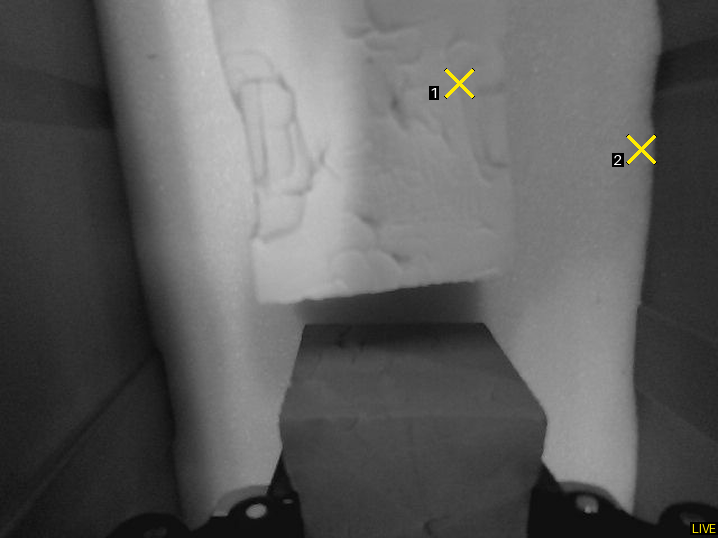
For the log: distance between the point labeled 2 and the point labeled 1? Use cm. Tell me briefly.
Close to 9 cm.

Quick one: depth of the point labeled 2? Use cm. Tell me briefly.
The camera is 17 cm from the point labeled 2.

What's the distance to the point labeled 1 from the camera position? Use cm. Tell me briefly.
The depth is 11 cm.

